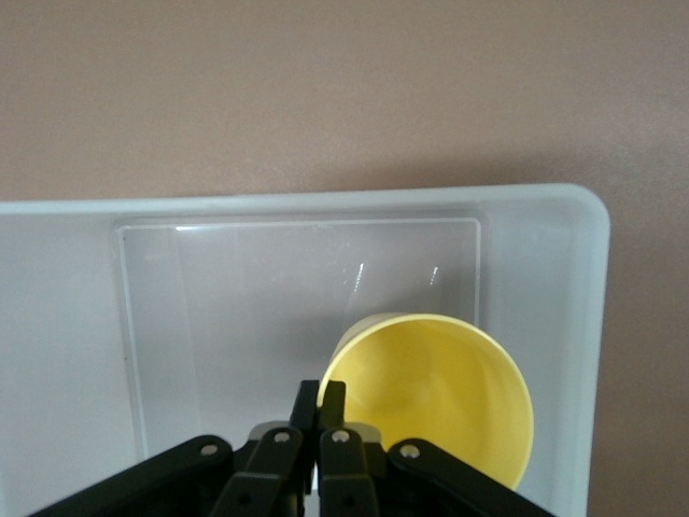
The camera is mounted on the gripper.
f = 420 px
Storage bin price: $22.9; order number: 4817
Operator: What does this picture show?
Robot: It shows a black gripper at the edge of a yellow cup inside a pale plastic bin.
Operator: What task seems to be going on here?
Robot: Picking up or placing a cup
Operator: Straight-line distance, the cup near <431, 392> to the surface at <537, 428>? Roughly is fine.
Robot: 81 millimeters
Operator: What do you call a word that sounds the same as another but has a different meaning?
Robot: A homophone
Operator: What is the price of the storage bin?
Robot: The storage bin costs $22.9.
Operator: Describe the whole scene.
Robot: A black gripper reaches in from the bottom of the view and is at the rim of a yellow cup. The cup is in a whitish, translucent plastic bin with rounded corners. The bin sits on a plain brownish surface.
